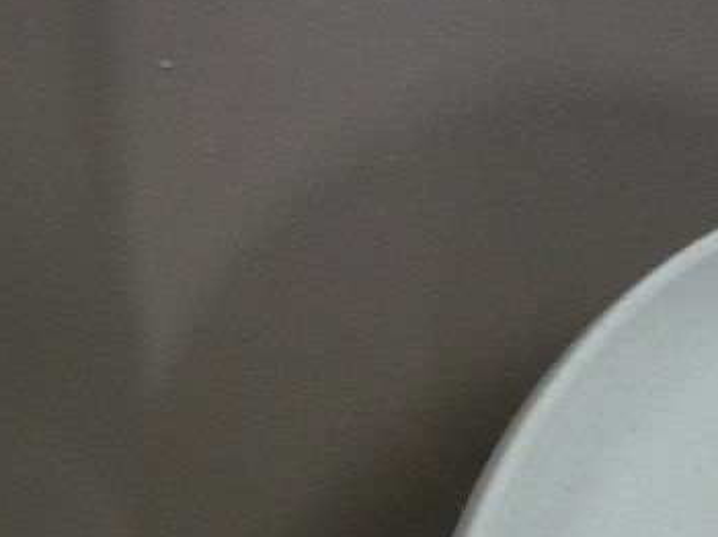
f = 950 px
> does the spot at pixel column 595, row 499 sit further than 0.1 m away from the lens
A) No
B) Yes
B
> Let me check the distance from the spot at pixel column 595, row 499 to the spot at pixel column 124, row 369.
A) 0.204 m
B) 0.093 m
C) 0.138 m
B
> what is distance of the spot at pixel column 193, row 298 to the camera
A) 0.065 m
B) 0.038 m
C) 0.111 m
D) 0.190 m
D
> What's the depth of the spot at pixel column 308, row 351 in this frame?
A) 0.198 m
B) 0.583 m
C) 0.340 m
A
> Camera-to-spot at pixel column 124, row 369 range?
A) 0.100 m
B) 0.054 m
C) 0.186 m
C
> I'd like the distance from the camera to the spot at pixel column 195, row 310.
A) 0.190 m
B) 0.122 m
A
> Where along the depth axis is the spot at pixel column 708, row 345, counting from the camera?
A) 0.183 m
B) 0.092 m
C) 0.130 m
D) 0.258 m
A
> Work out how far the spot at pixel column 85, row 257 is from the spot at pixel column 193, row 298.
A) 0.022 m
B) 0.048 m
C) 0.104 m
A
